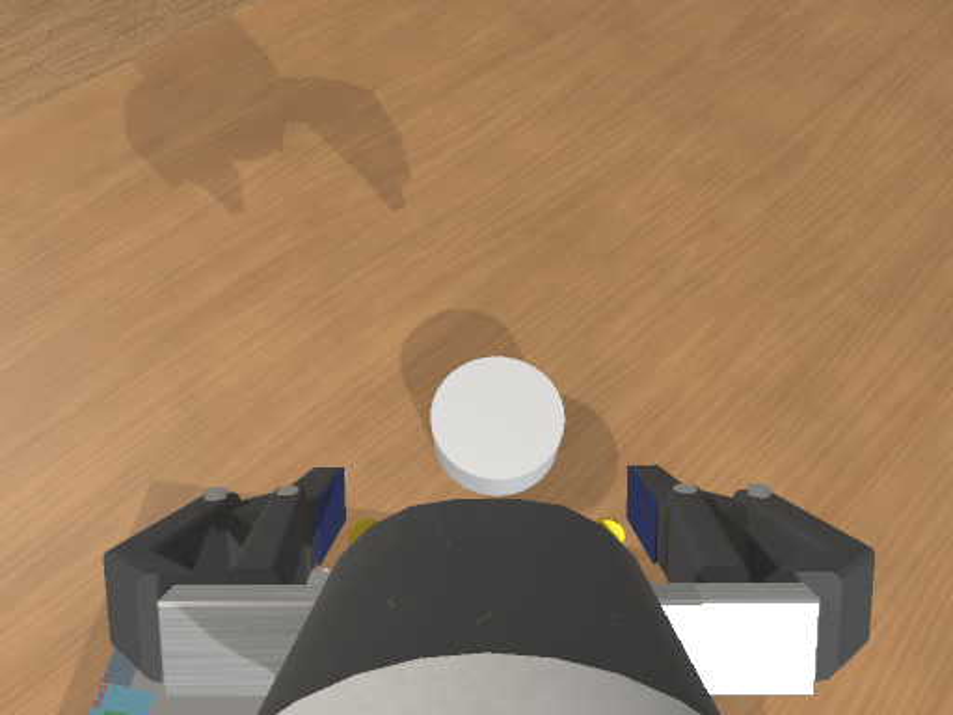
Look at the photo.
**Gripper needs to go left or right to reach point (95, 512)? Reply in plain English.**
From the hand's current position, point (95, 512) is to the left.

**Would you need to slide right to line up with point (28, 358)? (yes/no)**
no

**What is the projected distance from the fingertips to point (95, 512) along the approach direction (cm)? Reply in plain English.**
Along the gripper's pointing direction, point (95, 512) lies ahead of the fingertips by 9.9 cm.

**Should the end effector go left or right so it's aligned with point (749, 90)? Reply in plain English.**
The side of the gripper that point (749, 90) is on is the right.

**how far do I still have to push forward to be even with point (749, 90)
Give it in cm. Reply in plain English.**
Depth-wise, along the approach, point (749, 90) lies in front of the fingers by 26.0 cm.

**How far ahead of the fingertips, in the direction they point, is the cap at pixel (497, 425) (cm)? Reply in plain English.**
Ignoring sideways offset, the cap at pixel (497, 425) is ahead of the fingertips along the tool axis by 10.2 cm.

